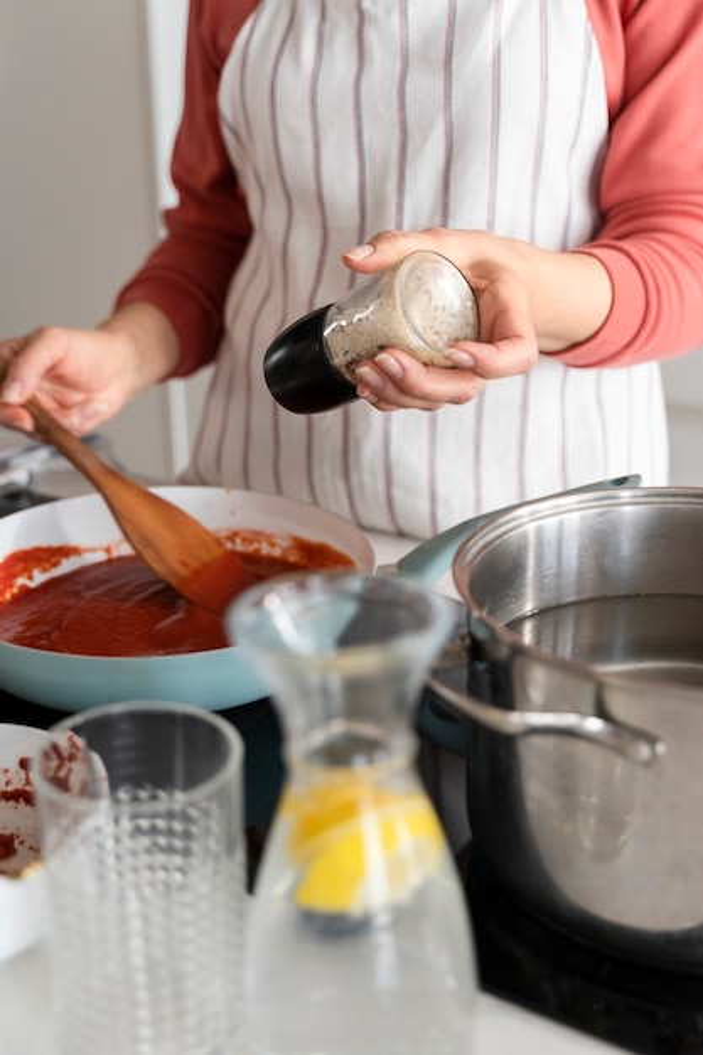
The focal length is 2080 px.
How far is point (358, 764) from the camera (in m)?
0.864
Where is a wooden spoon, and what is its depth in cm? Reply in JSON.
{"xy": [155, 524], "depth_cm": 136.8}
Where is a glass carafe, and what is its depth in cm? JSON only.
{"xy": [353, 830], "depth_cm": 86.7}
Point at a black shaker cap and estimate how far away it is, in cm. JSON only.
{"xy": [304, 368], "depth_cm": 124.8}
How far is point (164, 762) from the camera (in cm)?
99.4
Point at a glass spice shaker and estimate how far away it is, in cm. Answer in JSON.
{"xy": [371, 327], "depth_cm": 120.9}
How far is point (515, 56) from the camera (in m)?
1.497
